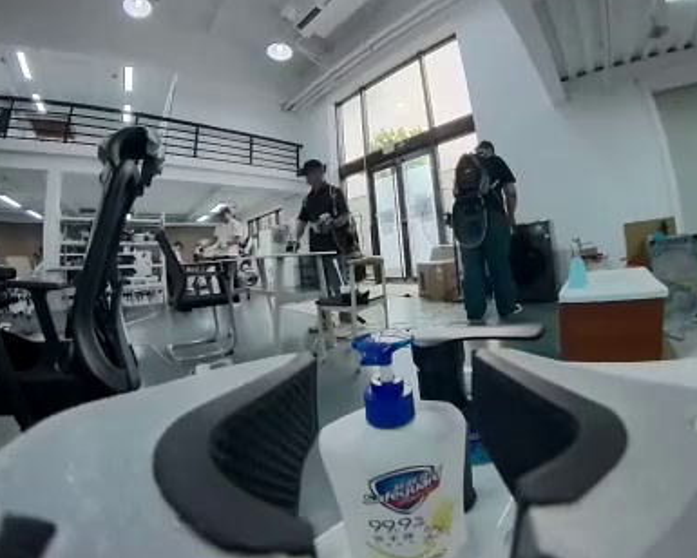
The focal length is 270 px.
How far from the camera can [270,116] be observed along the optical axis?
6110mm

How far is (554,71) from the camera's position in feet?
5.69

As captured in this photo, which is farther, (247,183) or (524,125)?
(247,183)

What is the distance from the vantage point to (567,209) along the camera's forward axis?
8.579ft

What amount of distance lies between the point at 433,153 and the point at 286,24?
432.8 cm

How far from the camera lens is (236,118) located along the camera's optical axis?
5.60 m

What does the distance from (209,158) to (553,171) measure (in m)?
6.13

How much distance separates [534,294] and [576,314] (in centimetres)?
212.1

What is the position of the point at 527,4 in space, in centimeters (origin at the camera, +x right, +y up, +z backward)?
(119.5, 186.2, -102.8)

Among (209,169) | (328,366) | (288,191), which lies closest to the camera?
(328,366)

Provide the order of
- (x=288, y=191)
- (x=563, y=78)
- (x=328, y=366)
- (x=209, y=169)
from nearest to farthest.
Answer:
1. (x=328, y=366)
2. (x=563, y=78)
3. (x=209, y=169)
4. (x=288, y=191)

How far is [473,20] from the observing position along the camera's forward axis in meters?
2.84

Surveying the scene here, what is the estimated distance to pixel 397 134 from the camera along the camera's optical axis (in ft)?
15.57

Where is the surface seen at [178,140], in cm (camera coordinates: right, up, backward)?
(-363.1, 266.0, -485.3)

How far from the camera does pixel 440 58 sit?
372.2 centimetres

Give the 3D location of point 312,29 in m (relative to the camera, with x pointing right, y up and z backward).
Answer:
(-0.909, 4.749, -4.003)

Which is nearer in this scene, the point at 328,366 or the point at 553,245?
the point at 328,366

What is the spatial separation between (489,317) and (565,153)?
2.32 m

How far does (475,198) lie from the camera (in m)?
2.06

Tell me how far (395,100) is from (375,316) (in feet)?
14.21

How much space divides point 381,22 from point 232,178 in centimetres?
443.3

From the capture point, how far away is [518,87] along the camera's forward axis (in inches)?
105.31

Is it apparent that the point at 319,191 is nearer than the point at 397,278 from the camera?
Yes
